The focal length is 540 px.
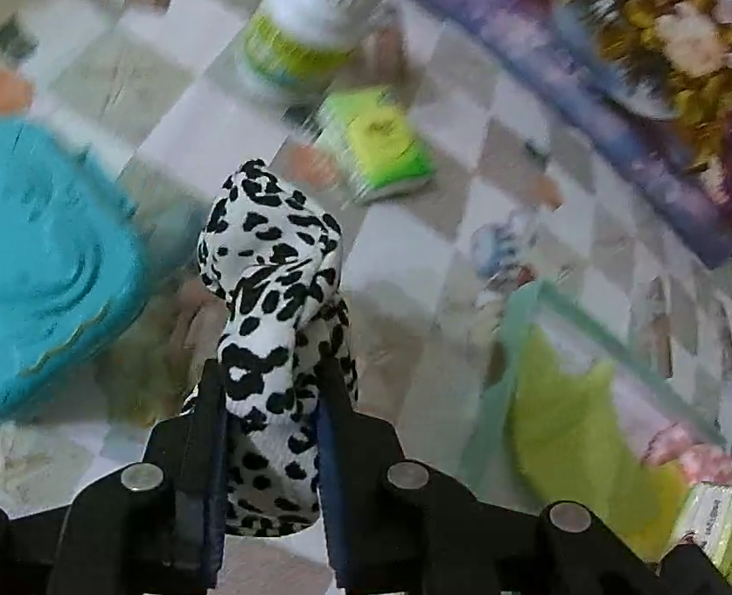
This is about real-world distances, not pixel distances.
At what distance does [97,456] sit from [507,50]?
43.9 cm

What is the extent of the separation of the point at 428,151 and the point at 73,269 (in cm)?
26.5

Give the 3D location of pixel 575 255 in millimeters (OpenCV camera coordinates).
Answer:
(165, -28, 396)

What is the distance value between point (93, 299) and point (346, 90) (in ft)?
0.809

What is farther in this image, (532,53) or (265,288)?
(532,53)

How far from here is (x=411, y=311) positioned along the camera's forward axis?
0.988ft

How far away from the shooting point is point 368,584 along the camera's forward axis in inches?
2.77

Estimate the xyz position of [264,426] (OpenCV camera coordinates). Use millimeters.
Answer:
(-19, 26, 103)

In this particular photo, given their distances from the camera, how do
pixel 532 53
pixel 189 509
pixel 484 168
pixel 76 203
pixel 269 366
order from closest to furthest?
1. pixel 189 509
2. pixel 269 366
3. pixel 76 203
4. pixel 484 168
5. pixel 532 53

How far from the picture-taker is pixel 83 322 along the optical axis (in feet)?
0.431

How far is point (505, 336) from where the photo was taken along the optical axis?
12.41 inches

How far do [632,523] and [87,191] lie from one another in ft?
1.060

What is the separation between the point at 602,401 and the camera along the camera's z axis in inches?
12.73

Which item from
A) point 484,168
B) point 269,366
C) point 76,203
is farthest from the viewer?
point 484,168

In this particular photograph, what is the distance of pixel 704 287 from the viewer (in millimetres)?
521

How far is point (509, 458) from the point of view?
30.1 centimetres

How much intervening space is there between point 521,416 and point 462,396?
0.129ft

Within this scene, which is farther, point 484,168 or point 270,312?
point 484,168

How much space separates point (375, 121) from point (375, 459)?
24.7 centimetres

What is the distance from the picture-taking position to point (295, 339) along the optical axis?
4.18 inches

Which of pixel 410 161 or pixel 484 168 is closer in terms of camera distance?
pixel 410 161

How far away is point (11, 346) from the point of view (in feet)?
0.388

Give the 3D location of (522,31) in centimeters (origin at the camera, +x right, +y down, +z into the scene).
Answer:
(14.6, -22.4, 41.5)
